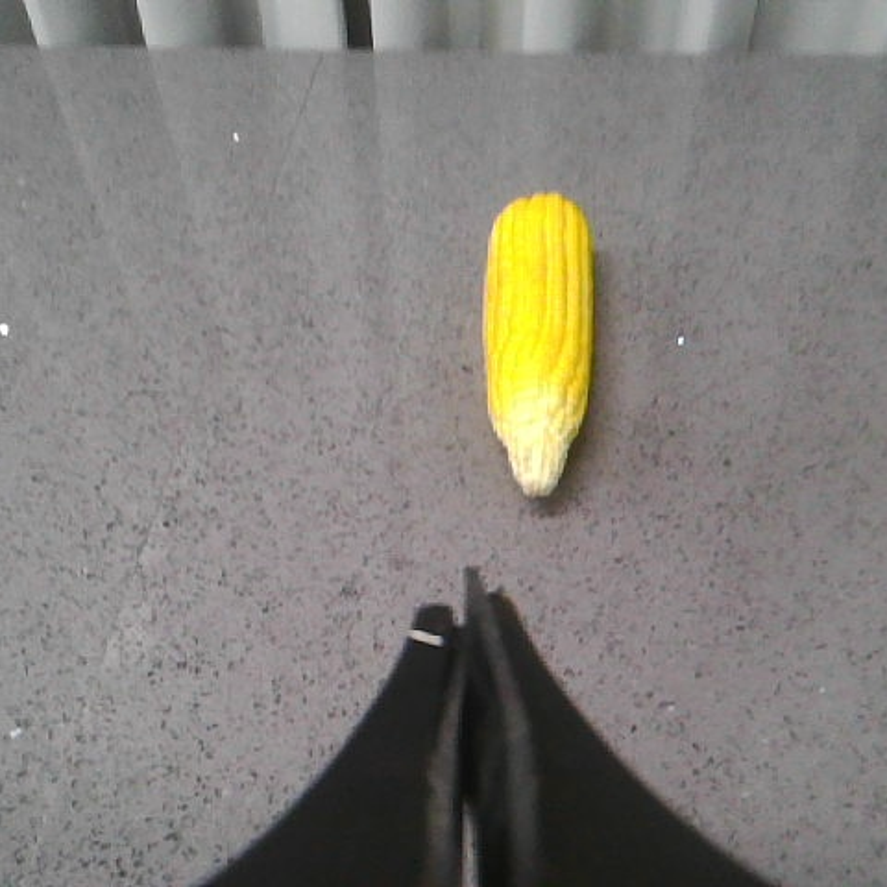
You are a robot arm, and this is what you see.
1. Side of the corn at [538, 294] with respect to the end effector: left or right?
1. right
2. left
1
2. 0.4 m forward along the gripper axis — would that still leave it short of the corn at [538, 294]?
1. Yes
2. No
2
